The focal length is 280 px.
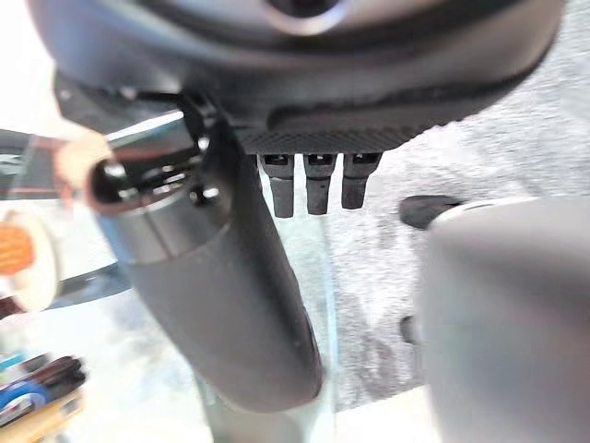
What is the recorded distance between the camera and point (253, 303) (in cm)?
7.0

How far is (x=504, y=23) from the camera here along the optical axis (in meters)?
0.045

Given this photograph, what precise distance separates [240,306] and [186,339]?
0.017 m

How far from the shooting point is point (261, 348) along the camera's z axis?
78 millimetres

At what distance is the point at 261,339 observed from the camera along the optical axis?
0.251ft

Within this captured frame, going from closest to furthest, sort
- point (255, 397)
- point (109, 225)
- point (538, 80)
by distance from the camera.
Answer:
1. point (109, 225)
2. point (255, 397)
3. point (538, 80)

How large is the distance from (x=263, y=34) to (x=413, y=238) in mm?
626

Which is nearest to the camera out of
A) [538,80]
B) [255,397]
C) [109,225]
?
[109,225]

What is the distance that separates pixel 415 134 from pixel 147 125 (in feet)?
0.192

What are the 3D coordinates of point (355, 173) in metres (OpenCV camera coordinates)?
(0.031, -0.028, 0.138)

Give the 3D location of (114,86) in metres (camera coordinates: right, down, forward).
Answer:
(-0.031, -0.025, 0.049)

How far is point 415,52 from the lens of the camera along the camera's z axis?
4.7 centimetres

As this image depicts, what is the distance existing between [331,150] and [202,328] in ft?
0.191

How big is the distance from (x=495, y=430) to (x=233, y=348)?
0.287 ft

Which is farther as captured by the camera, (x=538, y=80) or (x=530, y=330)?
(x=538, y=80)

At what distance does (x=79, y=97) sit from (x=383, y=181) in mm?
618

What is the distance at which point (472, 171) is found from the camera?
0.572 m

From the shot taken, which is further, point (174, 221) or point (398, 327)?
point (398, 327)

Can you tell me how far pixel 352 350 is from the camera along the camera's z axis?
0.658 m

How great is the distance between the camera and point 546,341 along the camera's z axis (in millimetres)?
94

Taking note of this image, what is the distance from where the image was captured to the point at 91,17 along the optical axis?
0.041 metres

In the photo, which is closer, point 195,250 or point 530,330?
point 195,250

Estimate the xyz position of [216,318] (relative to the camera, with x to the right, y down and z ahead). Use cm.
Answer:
(-1.8, 2.1, 6.8)
